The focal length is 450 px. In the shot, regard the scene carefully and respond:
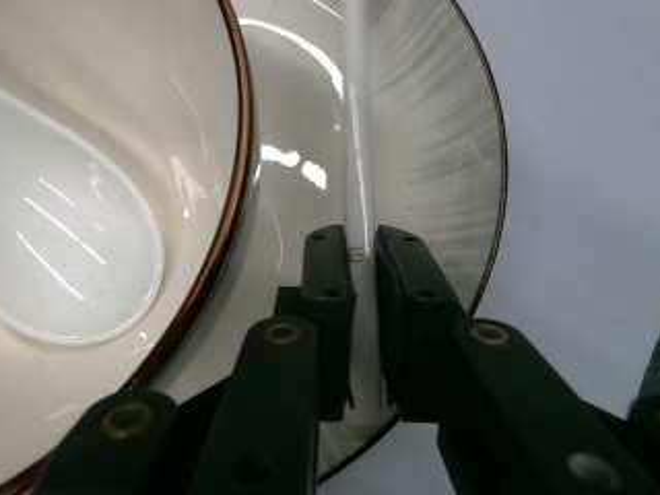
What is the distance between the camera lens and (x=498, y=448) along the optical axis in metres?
0.056

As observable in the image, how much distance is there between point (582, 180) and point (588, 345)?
5.2 cm

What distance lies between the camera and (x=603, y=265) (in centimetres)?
13.9

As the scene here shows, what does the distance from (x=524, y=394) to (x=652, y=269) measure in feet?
0.362

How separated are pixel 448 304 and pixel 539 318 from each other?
0.243ft

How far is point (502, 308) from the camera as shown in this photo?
134 millimetres

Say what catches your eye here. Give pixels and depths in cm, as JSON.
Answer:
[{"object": "white spoon", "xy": [40, 236], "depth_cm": 9.9}, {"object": "plate", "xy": [442, 155], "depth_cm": 12.3}]

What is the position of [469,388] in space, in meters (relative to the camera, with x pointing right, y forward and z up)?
(0.020, 0.065, -0.020)

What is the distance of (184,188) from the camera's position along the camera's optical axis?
0.374 feet

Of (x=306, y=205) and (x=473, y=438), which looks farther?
(x=306, y=205)

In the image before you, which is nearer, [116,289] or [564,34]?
[116,289]

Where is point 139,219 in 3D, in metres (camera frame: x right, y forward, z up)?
(-0.045, 0.105, 0.007)

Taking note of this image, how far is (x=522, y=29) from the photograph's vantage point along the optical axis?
158 millimetres

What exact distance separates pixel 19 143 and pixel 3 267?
1.09 inches

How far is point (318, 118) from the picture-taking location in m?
0.133

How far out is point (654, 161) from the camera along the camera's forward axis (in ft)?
0.486

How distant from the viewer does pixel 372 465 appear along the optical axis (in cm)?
12.1

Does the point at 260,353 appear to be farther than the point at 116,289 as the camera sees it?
No
